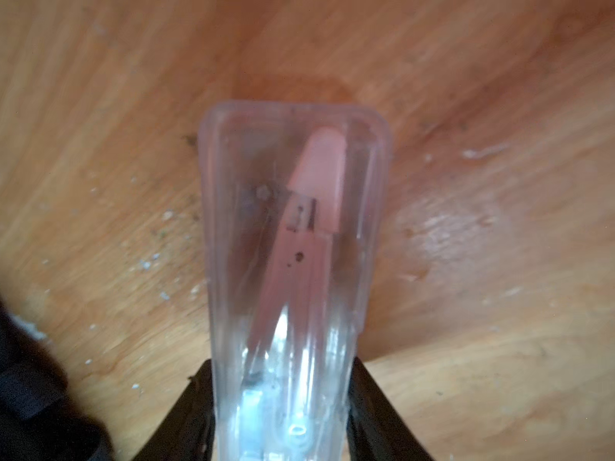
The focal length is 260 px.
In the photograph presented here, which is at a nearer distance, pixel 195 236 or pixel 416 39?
pixel 416 39

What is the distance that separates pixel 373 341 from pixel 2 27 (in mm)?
156

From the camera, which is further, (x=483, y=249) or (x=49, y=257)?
(x=49, y=257)

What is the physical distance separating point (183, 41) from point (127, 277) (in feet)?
0.280

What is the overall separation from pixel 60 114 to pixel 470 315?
149mm

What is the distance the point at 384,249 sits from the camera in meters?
0.084

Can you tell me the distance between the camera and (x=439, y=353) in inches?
3.78

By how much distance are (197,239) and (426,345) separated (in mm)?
88

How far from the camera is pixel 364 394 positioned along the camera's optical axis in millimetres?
76

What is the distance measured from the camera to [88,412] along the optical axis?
141 mm

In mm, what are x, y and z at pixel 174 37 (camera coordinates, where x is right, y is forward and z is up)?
(-37, 67, 50)

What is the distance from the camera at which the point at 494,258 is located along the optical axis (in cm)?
8.1

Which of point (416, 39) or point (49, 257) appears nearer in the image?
point (416, 39)

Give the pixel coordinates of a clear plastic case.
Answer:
(292, 239)

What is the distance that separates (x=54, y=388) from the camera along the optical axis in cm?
12.5

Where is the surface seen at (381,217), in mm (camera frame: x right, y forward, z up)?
(22, 79, 4)

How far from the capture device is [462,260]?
3.25 inches

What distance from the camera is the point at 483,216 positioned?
7.7 centimetres
